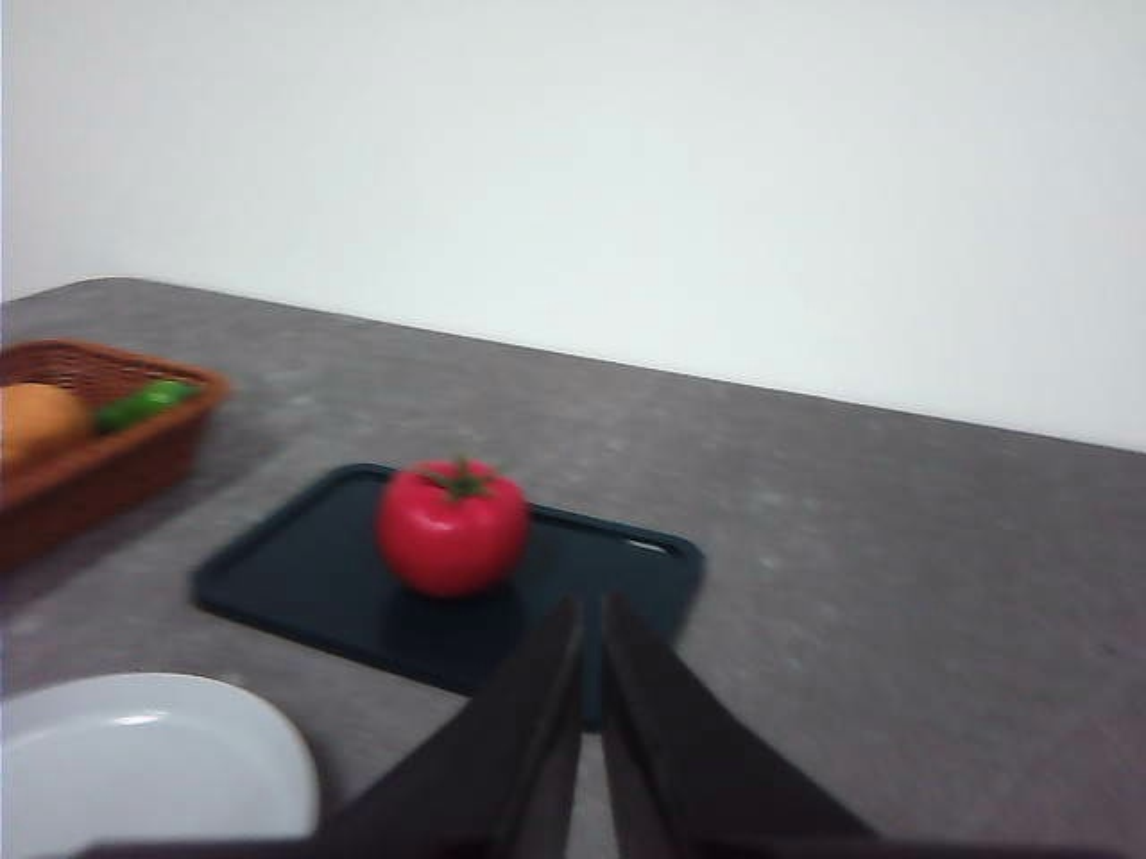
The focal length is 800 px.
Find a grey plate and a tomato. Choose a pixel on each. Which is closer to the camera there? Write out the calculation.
Grey plate: pixel (145, 770), depth ≈ 34.1 cm
Tomato: pixel (450, 525), depth ≈ 42.1 cm
Comparison: 34.1 < 42.1
Closer to the camera: grey plate
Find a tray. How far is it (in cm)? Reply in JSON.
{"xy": [289, 575], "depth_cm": 46.7}
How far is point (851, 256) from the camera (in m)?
0.681
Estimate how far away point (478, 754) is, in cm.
7.9
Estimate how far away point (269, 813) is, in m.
0.323
